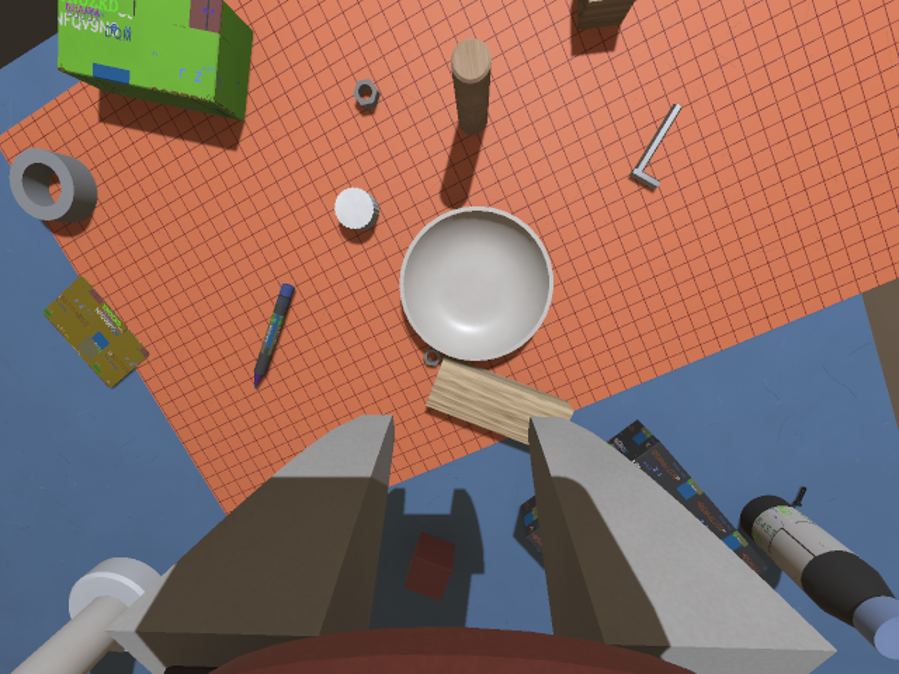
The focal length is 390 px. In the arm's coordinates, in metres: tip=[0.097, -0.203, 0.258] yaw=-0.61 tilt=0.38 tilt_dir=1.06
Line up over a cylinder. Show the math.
Cylinder: at (471, 83)
Going straight down, the gripper lands at: (471, 322)
Error right in the image: about 0.000 m
Error up in the image: about 0.139 m
Image right, in the arm's axes = (cos(yaw), sin(yaw)) = (cos(-0.61), sin(-0.61)) = (0.820, -0.573)
Image up, in the arm's axes = (-sin(yaw), cos(yaw)) = (0.573, 0.820)
Move = error right * image right + error up * image up = 0.000 * (0.820, -0.573) + 0.139 * (0.573, 0.820) = (0.080, 0.114) m
New position = tip + move = (0.097, -0.203) + (0.080, 0.114) = (0.177, -0.089) m
Distance to move = sqrt(0.080^2 + 0.114^2) = 0.139 m
Lined up before the move (within 0.02 m)? 0.139 >= 0.02, so no
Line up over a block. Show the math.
Block: at (492, 399)
Going straight down, the gripper lands at: (471, 322)
Error right in the image: about 0.016 m
Error up in the image: about -0.058 m
Image right, in the arm's axes = (cos(yaw), sin(yaw)) = (cos(-0.61), sin(-0.61)) = (0.820, -0.573)
Image up, in the arm's axes = (-sin(yaw), cos(yaw)) = (0.573, 0.820)
Move = error right * image right + error up * image up = 0.016 * (0.820, -0.573) + (-0.058) * (0.573, 0.820) = (-0.020, -0.057) m
New position = tip + move = (0.097, -0.203) + (-0.020, -0.057) = (0.077, -0.260) m
Distance to move = sqrt((-0.020)^2 + (-0.057)^2) = 0.060 m
Lined up before the move (within 0.02 m)? 0.060 >= 0.02, so no
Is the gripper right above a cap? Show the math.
Cap: at (357, 209)
Going straight down, the gripper lands at: (471, 322)
Error right in the image: about -0.085 m
Error up in the image: about 0.086 m
Image right, in the arm's axes = (cos(yaw), sin(yaw)) = (cos(-0.61), sin(-0.61)) = (0.820, -0.573)
Image up, in the arm's axes = (-sin(yaw), cos(yaw)) = (0.573, 0.820)
Move = error right * image right + error up * image up = -0.085 * (0.820, -0.573) + 0.086 * (0.573, 0.820) = (-0.020, 0.119) m
New position = tip + move = (0.097, -0.203) + (-0.020, 0.119) = (0.077, -0.084) m
Distance to move = sqrt((-0.020)^2 + 0.119^2) = 0.121 m
Lined up (within 0.02 m)? 0.121 >= 0.02, so no
